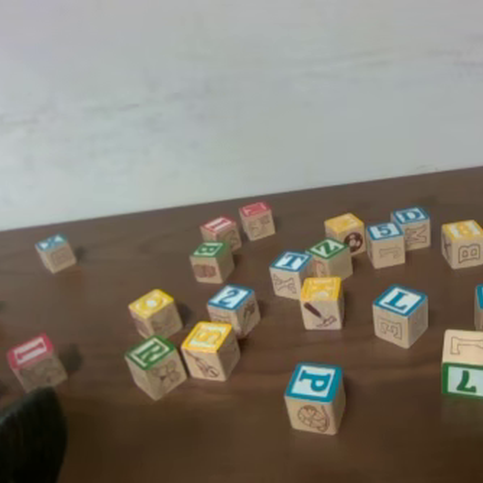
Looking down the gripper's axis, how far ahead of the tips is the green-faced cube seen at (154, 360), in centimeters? about 19.7 cm
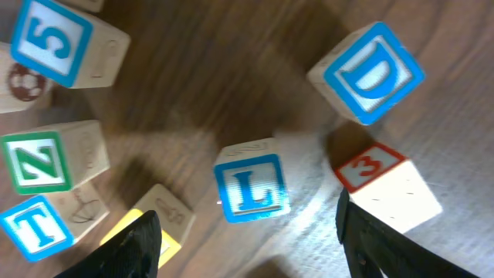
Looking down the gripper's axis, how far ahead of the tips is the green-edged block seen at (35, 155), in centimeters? about 2.9 cm
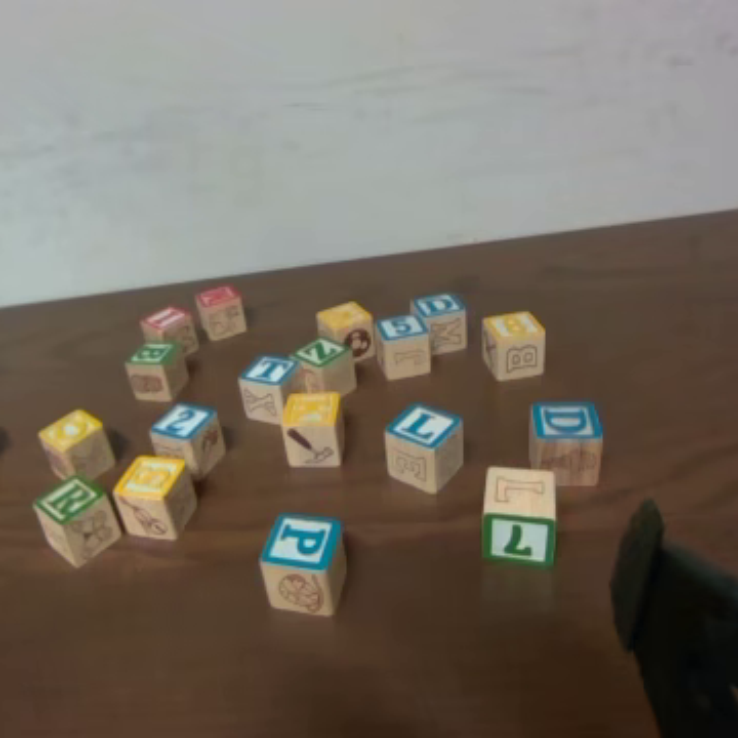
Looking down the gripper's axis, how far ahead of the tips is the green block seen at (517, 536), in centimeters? about 16.2 cm
